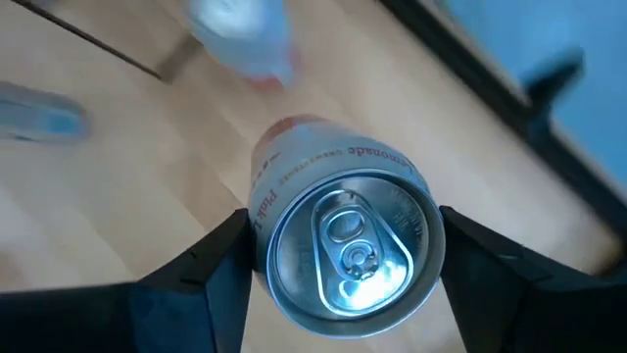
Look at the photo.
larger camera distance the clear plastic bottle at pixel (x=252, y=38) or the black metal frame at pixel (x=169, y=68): black metal frame
